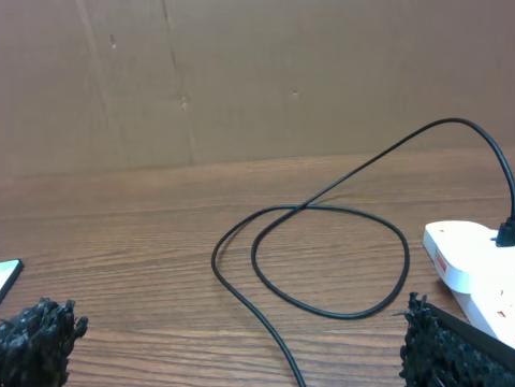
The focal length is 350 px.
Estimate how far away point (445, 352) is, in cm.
7.8
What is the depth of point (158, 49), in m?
0.573
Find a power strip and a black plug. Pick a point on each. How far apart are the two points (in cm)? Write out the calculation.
Power strip: at (487, 272), depth ≈ 27.2 cm
Black plug: at (511, 227), depth ≈ 27.5 cm
Difference across the image ≈ 4.1 cm
Depth difference = 27.5 - 27.2 = 0.3 cm
Total distance = √(difference across the image² + depth difference²) = √(4.1² + 0.3²) = 4.1 cm
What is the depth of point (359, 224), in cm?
43.0
